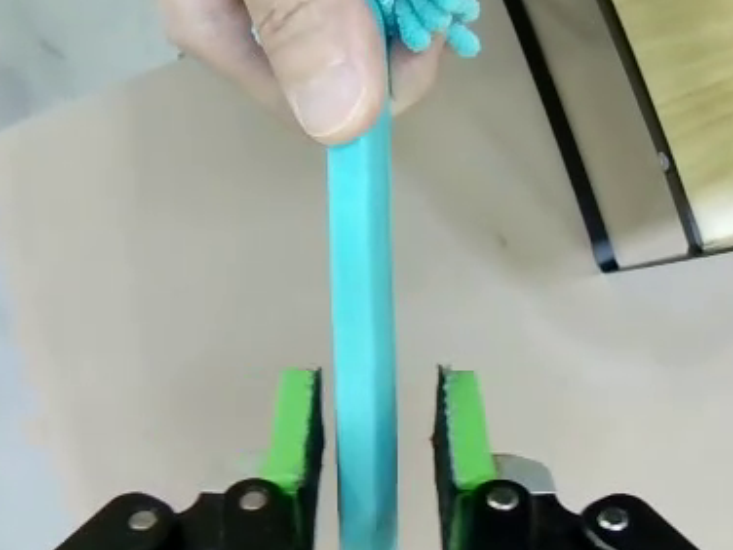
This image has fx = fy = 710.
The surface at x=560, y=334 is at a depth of 40.5 centimetres.
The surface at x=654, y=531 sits 9.8 centimetres from the camera.
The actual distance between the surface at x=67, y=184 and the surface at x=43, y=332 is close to 10.0 centimetres.
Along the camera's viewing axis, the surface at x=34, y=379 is 43.7 centimetres out.
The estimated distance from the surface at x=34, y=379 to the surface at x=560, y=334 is 33.9 centimetres.
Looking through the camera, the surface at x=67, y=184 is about 44.0 centimetres away.
